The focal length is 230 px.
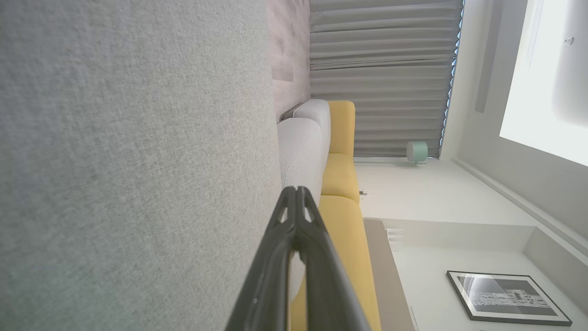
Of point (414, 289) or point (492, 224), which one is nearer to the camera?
point (414, 289)

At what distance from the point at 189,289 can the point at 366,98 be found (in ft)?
12.232

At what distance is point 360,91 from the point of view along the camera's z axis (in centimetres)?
343.3

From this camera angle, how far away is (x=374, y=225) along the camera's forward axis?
1960mm

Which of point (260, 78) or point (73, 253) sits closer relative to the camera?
point (73, 253)

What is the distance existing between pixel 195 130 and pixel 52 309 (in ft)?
0.400

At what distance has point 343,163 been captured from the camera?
2.492 m

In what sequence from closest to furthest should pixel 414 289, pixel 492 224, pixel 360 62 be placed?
pixel 414 289, pixel 492 224, pixel 360 62

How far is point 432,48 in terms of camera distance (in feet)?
10.103

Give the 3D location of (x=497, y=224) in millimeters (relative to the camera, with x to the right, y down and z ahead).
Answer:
(1730, 416, 1849)

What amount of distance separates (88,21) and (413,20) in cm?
396.4

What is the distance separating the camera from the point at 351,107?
2.832m

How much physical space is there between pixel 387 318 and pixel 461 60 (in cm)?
337.8

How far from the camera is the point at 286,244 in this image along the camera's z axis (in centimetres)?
7.4

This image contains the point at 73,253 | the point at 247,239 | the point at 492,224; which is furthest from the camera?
the point at 492,224

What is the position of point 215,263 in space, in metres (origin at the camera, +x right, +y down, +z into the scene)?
(-0.067, 0.075, 0.193)

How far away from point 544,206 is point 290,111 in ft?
8.106

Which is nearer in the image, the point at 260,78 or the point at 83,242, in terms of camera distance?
the point at 83,242

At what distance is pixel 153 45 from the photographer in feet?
0.417

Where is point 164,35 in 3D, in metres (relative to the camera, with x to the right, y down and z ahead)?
(-0.079, -0.086, 0.134)

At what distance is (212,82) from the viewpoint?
0.598 feet

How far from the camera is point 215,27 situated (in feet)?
0.615

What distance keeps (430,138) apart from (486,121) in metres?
0.803
